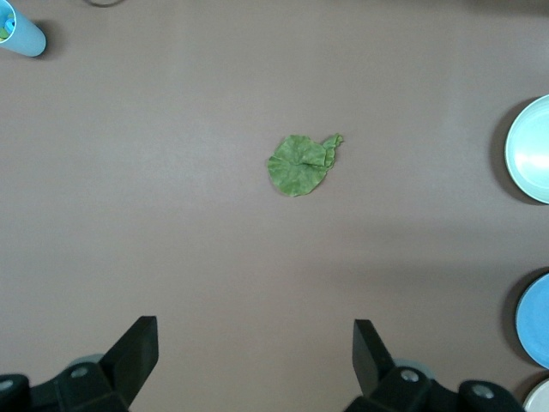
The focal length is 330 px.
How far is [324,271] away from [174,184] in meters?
0.333

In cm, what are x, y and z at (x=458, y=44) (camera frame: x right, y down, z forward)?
(33.1, -30.2, 60.1)

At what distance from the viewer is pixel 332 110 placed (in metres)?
0.618

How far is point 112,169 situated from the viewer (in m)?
0.643

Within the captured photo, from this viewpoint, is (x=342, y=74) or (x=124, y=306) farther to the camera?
(x=124, y=306)

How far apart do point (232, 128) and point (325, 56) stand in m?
0.219

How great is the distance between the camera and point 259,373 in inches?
25.58

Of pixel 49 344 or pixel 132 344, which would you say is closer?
pixel 132 344

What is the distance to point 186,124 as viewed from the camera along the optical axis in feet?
2.073

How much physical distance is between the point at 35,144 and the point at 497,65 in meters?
0.889

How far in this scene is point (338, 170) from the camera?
0.623 meters

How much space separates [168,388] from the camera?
2.167 feet

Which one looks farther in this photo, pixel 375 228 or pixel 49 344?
pixel 49 344

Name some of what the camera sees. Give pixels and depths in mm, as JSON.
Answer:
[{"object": "light blue cup", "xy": [21, 34], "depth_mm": 574}]

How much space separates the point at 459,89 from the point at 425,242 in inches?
11.33

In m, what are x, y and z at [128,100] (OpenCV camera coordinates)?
(-0.286, -0.209, 0.635)

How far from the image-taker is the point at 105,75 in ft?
2.081

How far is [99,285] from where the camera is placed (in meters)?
0.656
